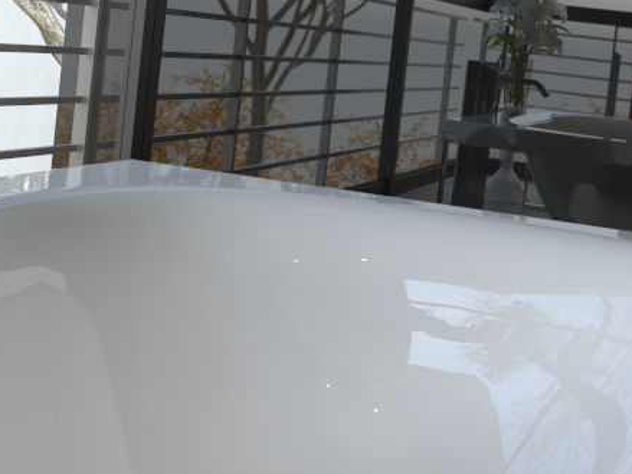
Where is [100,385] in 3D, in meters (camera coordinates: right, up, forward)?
(-0.28, -0.19, 1.76)

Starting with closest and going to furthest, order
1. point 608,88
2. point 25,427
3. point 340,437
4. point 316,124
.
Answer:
point 25,427, point 340,437, point 608,88, point 316,124

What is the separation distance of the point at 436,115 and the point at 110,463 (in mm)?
1796

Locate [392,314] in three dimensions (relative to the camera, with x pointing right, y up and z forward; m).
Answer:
(0.12, -0.12, 1.97)

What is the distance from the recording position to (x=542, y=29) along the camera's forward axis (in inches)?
126

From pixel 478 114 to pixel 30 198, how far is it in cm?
173

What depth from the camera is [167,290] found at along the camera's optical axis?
74.8 inches

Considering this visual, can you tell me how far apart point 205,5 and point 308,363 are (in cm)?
177

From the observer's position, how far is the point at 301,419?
6.33ft

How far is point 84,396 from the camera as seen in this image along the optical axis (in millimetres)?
1734

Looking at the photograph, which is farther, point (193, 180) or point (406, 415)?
point (193, 180)

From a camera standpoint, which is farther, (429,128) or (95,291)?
(429,128)

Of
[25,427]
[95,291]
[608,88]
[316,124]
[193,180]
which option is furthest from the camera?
[316,124]

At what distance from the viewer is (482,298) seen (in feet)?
6.32

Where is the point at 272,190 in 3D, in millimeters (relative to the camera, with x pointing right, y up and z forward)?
(-69, 75, 2080)

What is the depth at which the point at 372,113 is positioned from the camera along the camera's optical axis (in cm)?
338

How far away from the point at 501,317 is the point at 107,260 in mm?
580

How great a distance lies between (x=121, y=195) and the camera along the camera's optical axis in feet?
6.29

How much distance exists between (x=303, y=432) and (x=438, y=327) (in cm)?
25

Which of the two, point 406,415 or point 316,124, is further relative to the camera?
point 316,124

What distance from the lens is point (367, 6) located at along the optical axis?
3.35 meters

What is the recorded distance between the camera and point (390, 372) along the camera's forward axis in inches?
76.9

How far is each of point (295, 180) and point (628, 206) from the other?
894mm
